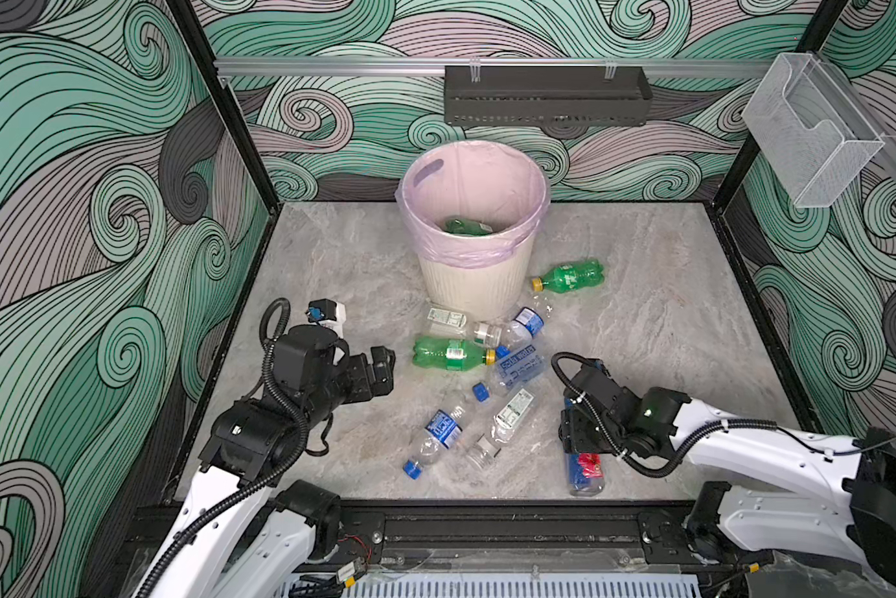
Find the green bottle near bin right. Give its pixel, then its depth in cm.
(587, 274), 103.3 cm
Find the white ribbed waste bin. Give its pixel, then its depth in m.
(488, 290), 0.915 m
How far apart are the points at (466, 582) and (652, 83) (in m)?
0.99
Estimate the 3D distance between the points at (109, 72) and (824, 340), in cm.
133.5
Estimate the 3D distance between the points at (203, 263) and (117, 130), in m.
0.32
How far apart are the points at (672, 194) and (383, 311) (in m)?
0.81
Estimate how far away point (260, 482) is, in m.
0.45
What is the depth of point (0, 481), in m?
0.56
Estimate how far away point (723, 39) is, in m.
0.94
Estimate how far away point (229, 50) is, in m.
0.96
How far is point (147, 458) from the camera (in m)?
0.81
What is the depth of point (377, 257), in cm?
112.6
